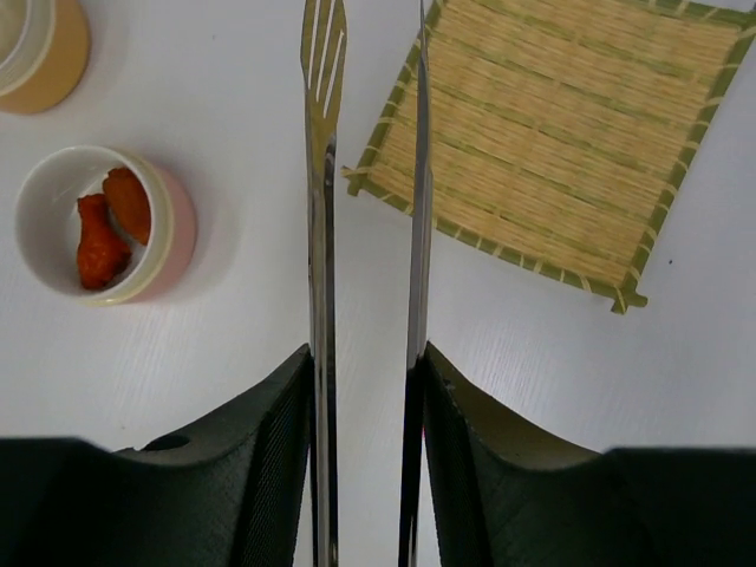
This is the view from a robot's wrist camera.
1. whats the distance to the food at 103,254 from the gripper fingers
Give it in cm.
26.6cm
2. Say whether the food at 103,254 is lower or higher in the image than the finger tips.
Higher
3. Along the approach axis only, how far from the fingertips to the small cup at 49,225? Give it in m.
0.176m
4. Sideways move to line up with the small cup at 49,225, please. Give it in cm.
Left 24.1cm
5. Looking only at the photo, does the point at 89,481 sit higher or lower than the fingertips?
Lower
